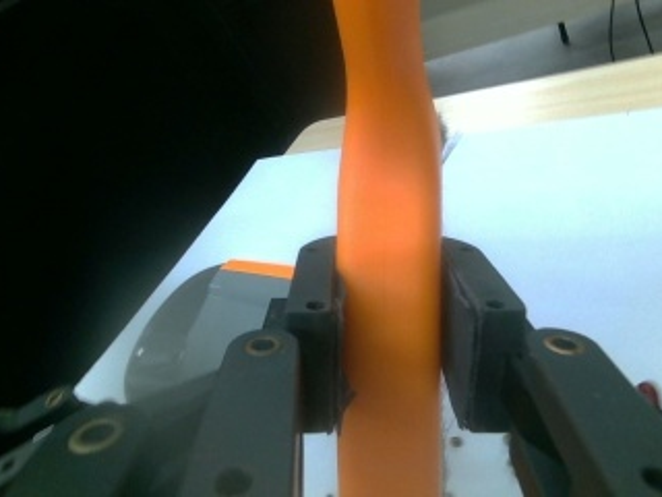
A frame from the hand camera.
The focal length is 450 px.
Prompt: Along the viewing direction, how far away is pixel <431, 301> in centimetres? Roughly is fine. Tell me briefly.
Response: 9cm, roughly.

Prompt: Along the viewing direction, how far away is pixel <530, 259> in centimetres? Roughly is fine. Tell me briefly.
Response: 26cm, roughly.

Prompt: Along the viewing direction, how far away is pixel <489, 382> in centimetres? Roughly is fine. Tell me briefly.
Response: 8cm, roughly.

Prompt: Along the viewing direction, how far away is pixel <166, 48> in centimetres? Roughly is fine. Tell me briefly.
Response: 114cm, roughly.

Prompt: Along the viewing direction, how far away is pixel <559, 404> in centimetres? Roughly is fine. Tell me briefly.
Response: 6cm, roughly.

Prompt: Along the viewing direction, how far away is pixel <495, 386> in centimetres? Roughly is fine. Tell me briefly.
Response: 8cm, roughly.

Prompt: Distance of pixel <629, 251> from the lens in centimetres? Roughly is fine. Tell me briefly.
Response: Maybe 23cm.

